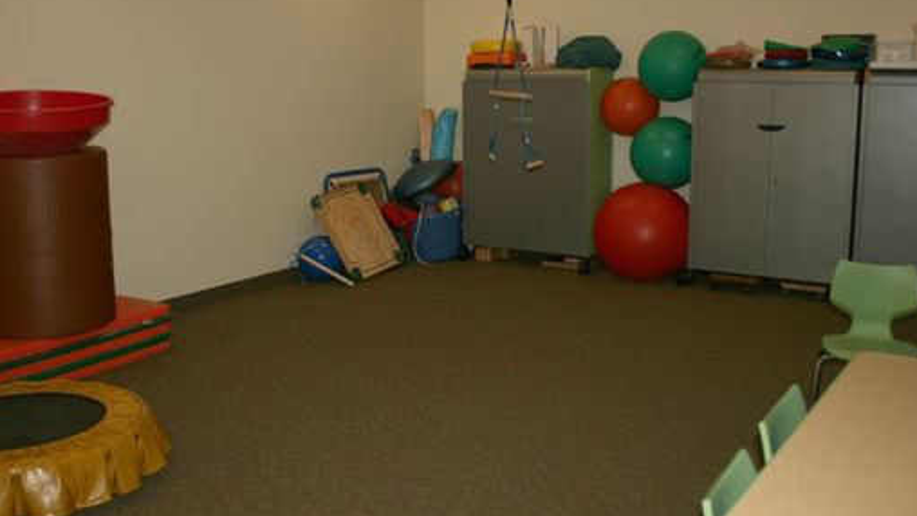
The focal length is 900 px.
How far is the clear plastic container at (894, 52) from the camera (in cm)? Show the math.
Opposite edges: (875, 51), (913, 51)
Actual span ~ 24.8 cm
Span in the image = 913 - 875 = 38 px
Distance from the camera = focal length * actual span / span in the image = 900 * 24.8 / 38 = 587.4 cm
